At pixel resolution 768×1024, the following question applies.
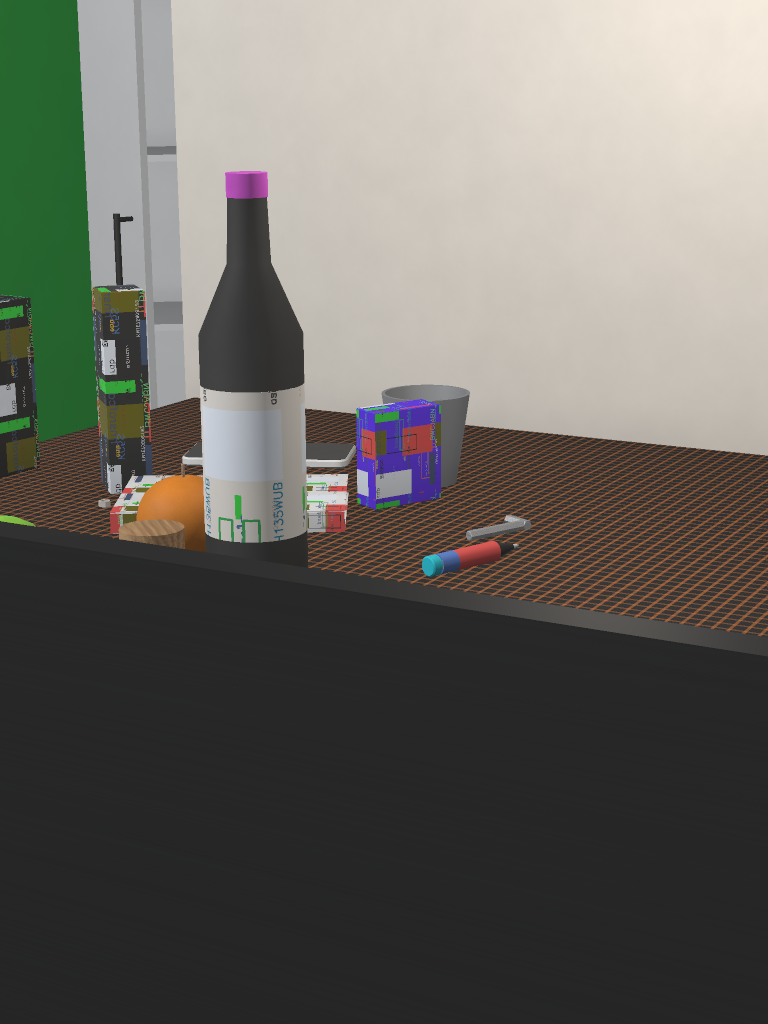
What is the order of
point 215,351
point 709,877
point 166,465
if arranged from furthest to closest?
point 166,465 > point 215,351 > point 709,877

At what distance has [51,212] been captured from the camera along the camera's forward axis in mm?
2040

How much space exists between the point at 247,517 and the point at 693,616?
324 mm

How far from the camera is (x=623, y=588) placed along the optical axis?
1.308 m

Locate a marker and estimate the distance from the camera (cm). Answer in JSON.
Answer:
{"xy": [465, 557], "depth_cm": 135.3}

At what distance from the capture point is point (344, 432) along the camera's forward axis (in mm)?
1856

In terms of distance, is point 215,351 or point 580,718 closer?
point 580,718

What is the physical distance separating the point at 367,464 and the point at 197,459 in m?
0.236

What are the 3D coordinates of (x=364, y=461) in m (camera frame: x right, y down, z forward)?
(-0.017, -0.044, 1.542)

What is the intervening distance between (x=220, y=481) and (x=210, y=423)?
0.139 feet

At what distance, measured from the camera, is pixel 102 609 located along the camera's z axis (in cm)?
75.5

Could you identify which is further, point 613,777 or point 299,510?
point 299,510

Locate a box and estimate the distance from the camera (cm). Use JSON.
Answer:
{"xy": [122, 384], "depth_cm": 158.2}

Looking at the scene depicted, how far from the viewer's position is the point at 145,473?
160.8 cm

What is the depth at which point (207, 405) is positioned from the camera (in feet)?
4.203

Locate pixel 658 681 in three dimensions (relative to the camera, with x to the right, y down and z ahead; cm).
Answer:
(9.8, 6.0, 63.4)

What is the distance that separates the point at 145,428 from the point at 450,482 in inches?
11.00

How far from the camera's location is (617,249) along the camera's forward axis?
1.761m

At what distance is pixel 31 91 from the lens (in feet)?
6.519
